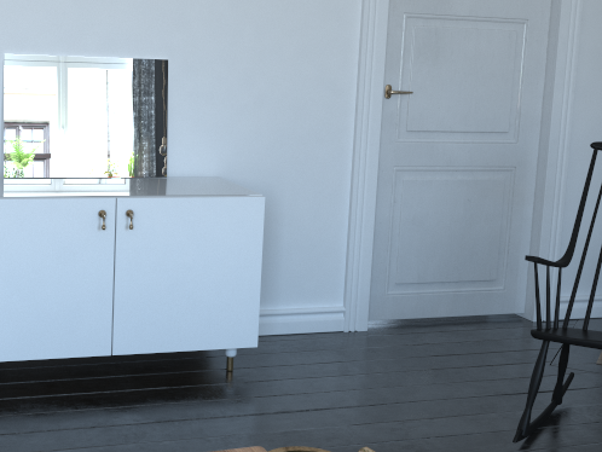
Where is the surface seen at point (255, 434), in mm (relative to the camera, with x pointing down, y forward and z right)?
(714, 3678, -158)

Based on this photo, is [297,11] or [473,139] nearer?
[297,11]

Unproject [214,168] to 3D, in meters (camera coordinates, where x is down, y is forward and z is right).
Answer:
(-0.25, 4.67, -0.38)

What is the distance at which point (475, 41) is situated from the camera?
203 inches

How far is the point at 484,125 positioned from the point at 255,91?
1225 millimetres

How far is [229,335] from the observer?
13.9ft

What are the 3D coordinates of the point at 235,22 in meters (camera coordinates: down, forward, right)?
(-0.88, 4.59, -0.29)

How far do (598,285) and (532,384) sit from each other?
2.03 meters

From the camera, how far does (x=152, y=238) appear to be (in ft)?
13.2

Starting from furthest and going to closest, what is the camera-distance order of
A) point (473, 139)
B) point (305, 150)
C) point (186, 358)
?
point (473, 139) > point (305, 150) > point (186, 358)

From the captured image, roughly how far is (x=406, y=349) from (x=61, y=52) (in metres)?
2.00

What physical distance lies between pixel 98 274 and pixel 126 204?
0.28 metres

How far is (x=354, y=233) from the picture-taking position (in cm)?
498

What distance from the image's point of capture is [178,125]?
457 centimetres

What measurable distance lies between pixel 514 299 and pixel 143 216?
7.48ft

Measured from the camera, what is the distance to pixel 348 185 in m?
4.96

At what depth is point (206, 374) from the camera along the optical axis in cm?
429

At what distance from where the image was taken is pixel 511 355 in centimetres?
484

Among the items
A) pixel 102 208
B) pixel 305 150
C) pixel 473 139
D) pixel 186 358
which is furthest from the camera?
pixel 473 139

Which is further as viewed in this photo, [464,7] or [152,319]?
[464,7]

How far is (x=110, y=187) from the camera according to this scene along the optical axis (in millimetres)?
8482

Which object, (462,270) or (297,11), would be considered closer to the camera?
(297,11)

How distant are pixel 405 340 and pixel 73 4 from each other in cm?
213
